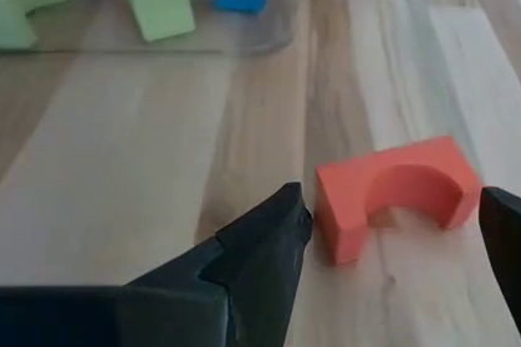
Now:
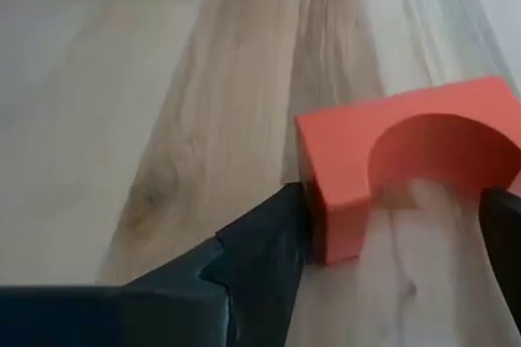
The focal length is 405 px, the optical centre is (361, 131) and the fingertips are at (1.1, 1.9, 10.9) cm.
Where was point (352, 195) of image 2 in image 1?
[355, 221]
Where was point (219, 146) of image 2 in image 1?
[257, 186]
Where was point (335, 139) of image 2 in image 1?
[343, 186]
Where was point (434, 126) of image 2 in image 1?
[408, 173]
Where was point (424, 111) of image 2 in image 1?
[401, 163]
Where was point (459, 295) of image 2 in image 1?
[424, 285]
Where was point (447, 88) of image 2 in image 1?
[416, 146]
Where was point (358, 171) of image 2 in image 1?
[359, 205]
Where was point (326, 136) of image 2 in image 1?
[337, 184]
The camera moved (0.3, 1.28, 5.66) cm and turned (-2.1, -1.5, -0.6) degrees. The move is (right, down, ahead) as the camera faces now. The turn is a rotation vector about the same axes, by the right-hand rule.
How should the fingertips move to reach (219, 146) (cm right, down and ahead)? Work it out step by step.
In image 1: (257, 186)
Lens distortion: small
Without the rotation = (257, 186) rotated by (2.1, 1.5, 0.6) degrees = (268, 170)
Disparity in x = 268 - 219 = 49 px
Pixels from centre = 268 - 361 = -93 px
Depth = (focal length × move right - pixels from centre × move ahead) / disparity = (405 × 0.3 - (-93) × 5.66) / 49 = (121.5 - (-526.38)) / 49 = 647.88 / 49 = 13.2 cm
Right of the camera = (x - centre x) × depth / focal length = (219 - 361) × 13.2 / 405 = -4.6 cm
Down from the camera = (y - centre y) × depth / focal length = (146 - 131) × 13.2 / 405 = 0.5 cm
From the fingertips = (right, down, depth) - fingertips = (-4.6, 0.5, 13.2) - (1.1, 1.9, 10.9) = (-5.7, -1.4, 2.3) cm
Is that point where the fingertips would close? no
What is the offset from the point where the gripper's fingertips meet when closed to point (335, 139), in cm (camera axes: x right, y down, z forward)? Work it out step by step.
In image 1: (343, 186)
Lens distortion: small
Without the rotation = (343, 186) rotated by (2.1, 1.5, 0.6) degrees = (353, 171)
Disparity in y = 171 - 139 = 32 px
Pixels from centre = 171 - 131 = 40 px
Depth = (focal length × move down - pixels from centre × move ahead) / disparity = (405 × 1.28 - 40 × 5.66) / 32 = (518.4 - 226.4) / 32 = 292 / 32 = 9.1 cm
Right of the camera = (x - centre x) × depth / focal length = (335 - 361) × 9.1 / 405 = -0.6 cm
Down from the camera = (y - centre y) × depth / focal length = (139 - 131) × 9.1 / 405 = 0.2 cm
From the fingertips = (right, down, depth) - fingertips = (-0.6, 0.2, 9.1) - (1.1, 1.9, 10.9) = (-1.7, -1.7, -1.8) cm
Is that point where the fingertips would close? no
